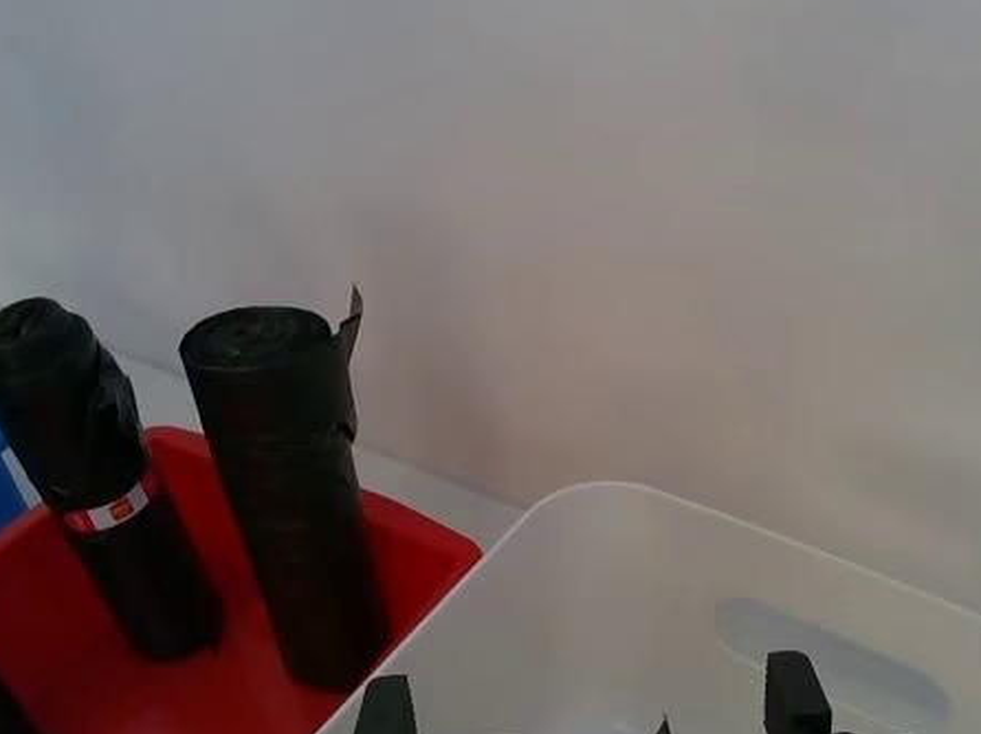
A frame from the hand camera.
Give me the range from the camera to the black roll @ (53, 387). Answer in inches.
Answer: 11.0
What gripper opening do I need for the black roll @ (53, 387)? Answer in inches.
Answer: 1.5
